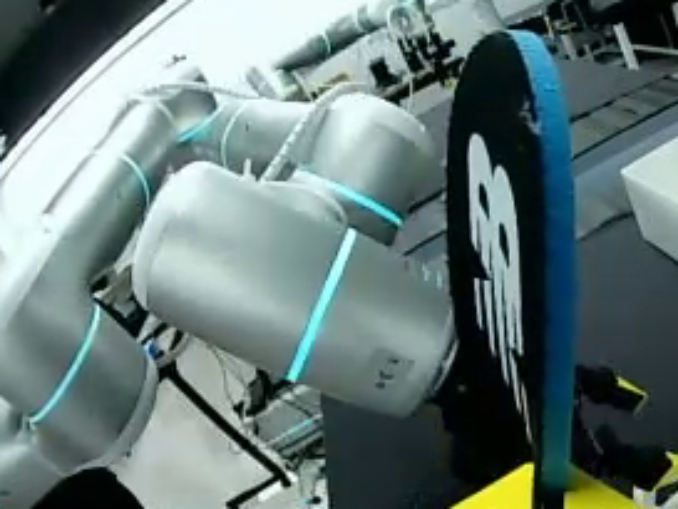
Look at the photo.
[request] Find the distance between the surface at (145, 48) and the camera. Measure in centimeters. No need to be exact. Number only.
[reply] 453
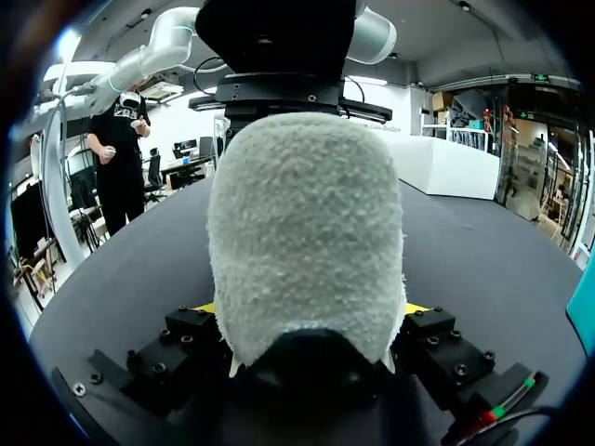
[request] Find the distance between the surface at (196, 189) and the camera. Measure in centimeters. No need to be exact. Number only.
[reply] 49
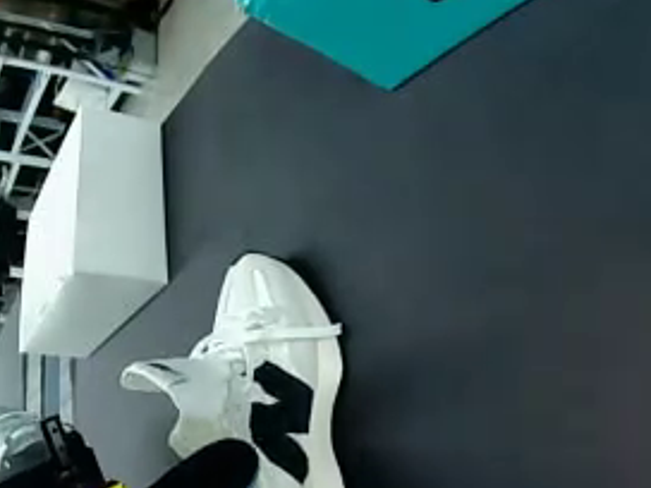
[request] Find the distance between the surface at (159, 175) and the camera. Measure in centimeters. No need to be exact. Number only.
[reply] 75
